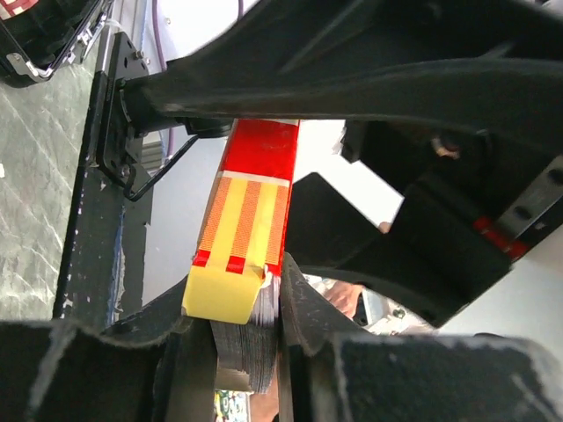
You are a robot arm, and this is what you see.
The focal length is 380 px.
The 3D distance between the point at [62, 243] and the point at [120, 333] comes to 0.28 m.
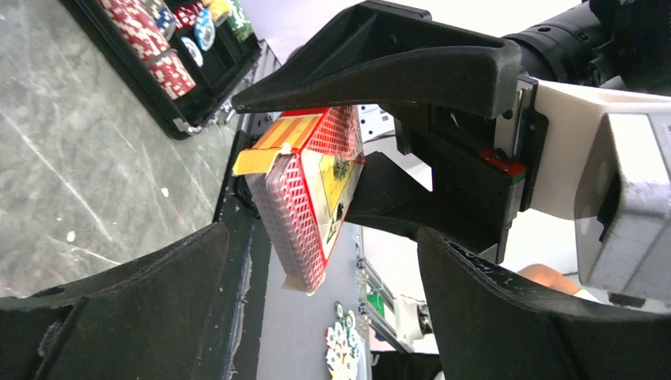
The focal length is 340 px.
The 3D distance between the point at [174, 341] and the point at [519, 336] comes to 0.09 m.
